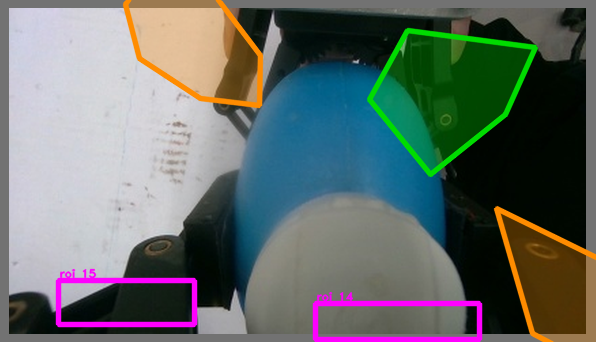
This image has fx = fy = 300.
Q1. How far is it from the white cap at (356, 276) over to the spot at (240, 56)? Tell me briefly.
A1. I'd say 10.3 centimeters.

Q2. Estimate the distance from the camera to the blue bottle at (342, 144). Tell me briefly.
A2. 6.7 centimeters or so.

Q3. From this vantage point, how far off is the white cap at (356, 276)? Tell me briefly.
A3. 5.4 centimeters, roughly.

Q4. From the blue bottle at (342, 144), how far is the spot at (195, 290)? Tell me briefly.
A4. About 5.3 centimeters apart.

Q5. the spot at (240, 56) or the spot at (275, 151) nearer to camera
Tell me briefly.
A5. The spot at (275, 151) is closest.

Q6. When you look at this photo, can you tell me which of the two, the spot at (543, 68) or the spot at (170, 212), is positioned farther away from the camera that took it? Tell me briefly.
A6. It would be the spot at (543, 68).

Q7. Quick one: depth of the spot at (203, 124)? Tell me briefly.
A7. About 34.5 centimeters from the camera.

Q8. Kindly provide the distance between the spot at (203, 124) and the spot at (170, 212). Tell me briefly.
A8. About 11.2 centimeters, straight-line.

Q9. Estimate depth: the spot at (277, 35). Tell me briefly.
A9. It's roughly 33.6 centimeters from the lens.

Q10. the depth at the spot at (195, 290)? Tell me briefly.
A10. I'd estimate 7.7 centimeters.

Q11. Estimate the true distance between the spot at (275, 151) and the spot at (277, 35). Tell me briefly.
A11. They're about 30.6 centimeters apart.

